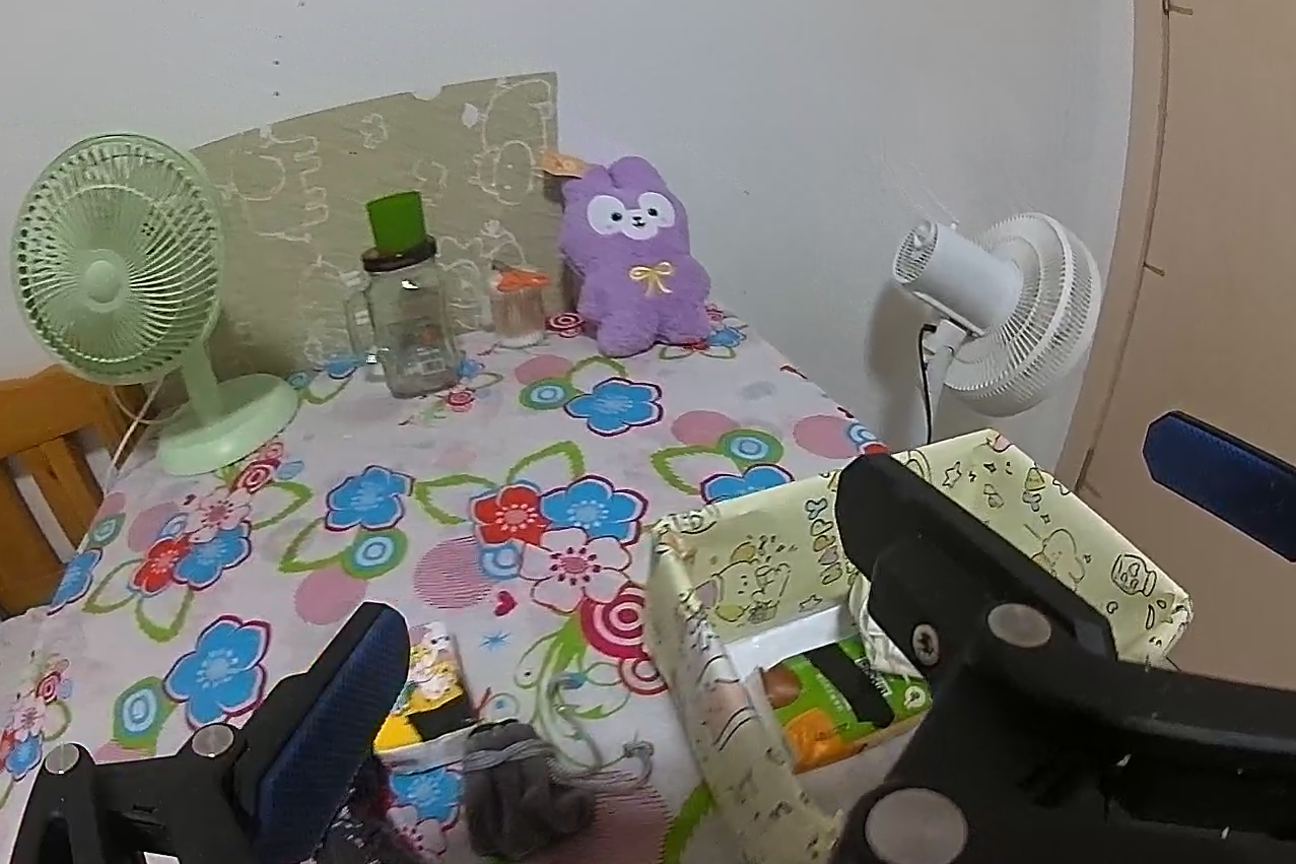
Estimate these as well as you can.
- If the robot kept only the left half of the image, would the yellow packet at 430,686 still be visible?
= yes
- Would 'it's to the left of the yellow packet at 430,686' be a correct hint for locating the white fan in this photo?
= no
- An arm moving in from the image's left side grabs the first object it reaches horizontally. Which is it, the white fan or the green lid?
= the green lid
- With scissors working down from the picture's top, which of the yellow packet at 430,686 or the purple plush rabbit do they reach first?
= the purple plush rabbit
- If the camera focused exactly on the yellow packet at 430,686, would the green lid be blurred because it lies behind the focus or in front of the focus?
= behind the focus
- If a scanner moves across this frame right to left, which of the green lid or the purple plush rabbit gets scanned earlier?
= the purple plush rabbit
